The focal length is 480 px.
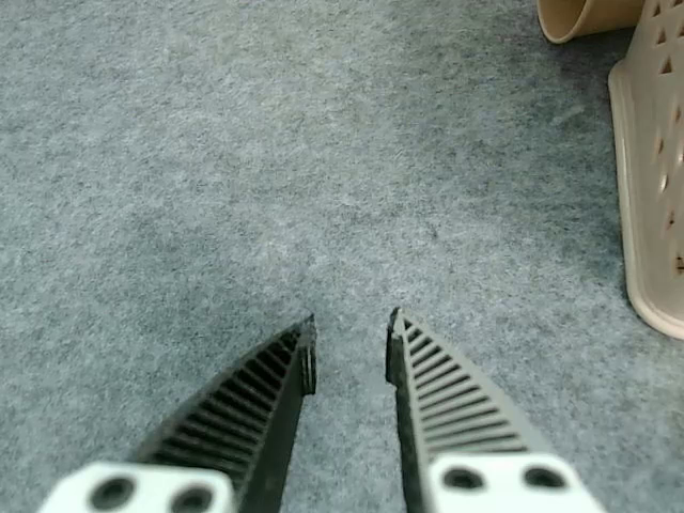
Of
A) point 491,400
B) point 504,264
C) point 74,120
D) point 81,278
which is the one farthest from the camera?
point 74,120

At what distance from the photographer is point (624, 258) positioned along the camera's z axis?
0.18 metres

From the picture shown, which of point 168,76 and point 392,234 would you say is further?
point 168,76

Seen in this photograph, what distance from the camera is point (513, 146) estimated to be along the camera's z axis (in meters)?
0.22

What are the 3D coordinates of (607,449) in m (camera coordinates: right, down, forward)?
(0.086, 0.062, 0.155)

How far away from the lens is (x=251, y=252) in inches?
8.52

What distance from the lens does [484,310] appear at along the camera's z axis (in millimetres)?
184

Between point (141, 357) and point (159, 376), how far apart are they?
0.043 feet

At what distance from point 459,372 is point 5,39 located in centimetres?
40.3

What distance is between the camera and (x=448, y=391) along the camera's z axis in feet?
0.32

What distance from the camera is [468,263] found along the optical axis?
7.65 inches

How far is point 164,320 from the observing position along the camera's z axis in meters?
0.21

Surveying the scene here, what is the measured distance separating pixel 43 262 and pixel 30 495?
10.7 centimetres

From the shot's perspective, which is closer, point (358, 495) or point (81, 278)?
point (358, 495)

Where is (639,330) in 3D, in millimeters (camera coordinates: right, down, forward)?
(106, 27, 171)

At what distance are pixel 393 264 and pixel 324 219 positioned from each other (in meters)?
0.04

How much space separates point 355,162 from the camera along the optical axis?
23.0 centimetres

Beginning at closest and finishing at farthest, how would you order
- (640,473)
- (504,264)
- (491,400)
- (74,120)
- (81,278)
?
(491,400), (640,473), (504,264), (81,278), (74,120)

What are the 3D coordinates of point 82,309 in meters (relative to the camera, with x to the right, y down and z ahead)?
(-0.115, 0.024, 0.218)

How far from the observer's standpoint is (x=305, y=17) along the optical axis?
292 mm

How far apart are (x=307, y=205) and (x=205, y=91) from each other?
0.11 metres

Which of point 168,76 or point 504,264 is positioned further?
point 168,76

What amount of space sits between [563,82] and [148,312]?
0.22 metres
